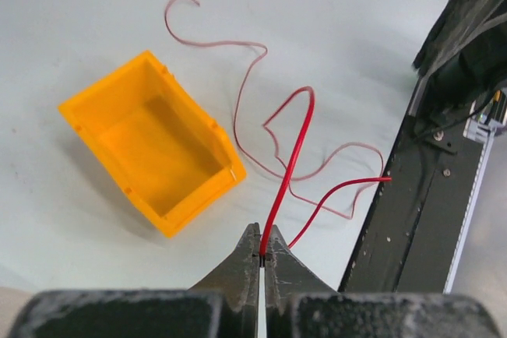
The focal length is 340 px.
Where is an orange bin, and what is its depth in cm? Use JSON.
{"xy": [160, 146], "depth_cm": 43.2}
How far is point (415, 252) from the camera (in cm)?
43.0
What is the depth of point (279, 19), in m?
0.505
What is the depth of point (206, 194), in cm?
38.5
